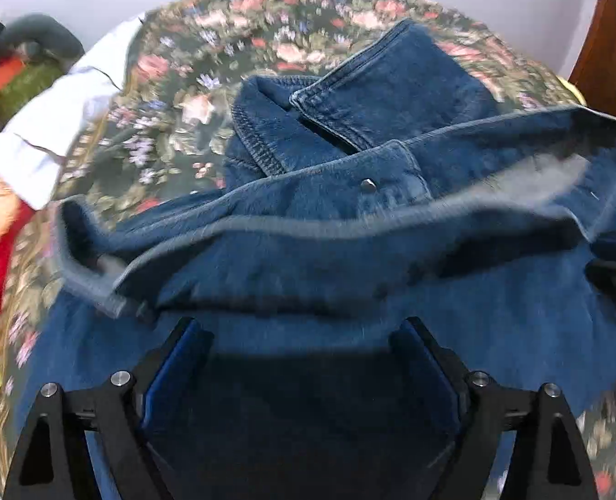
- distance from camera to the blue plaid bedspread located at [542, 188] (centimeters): Not in view.
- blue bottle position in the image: Not in frame.
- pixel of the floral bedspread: [189, 88]
